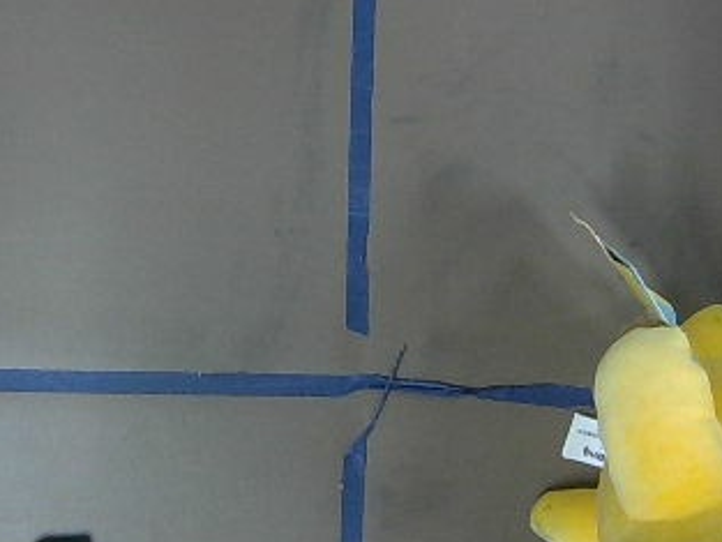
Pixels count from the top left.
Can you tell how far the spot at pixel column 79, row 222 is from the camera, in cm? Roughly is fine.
47 cm.
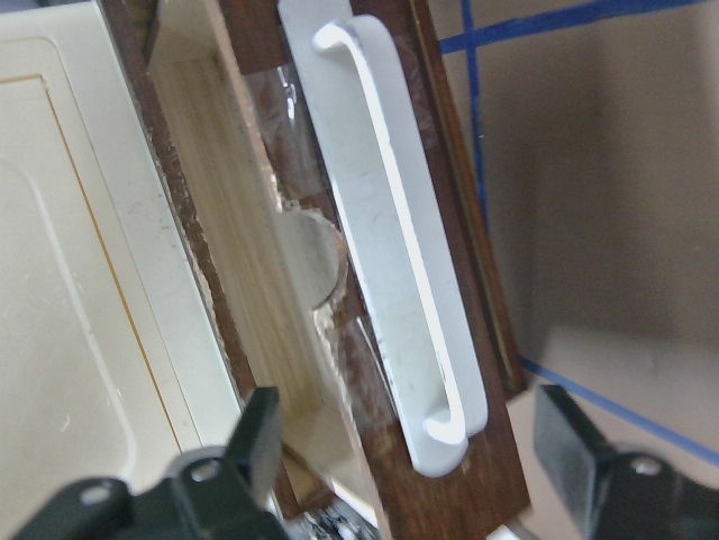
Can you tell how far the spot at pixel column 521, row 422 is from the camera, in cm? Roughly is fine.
12 cm.
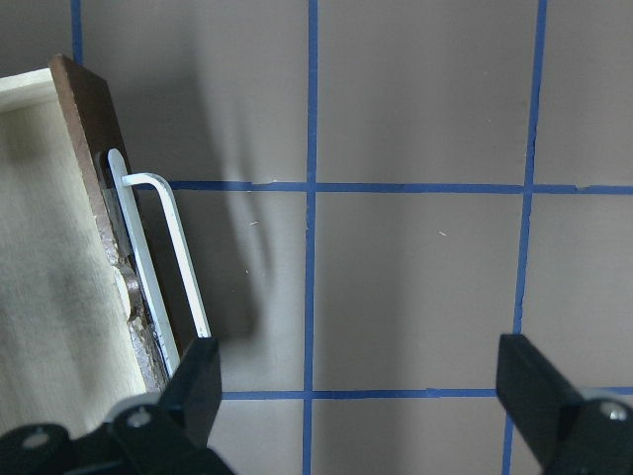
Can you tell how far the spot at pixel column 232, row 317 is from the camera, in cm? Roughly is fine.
51 cm.
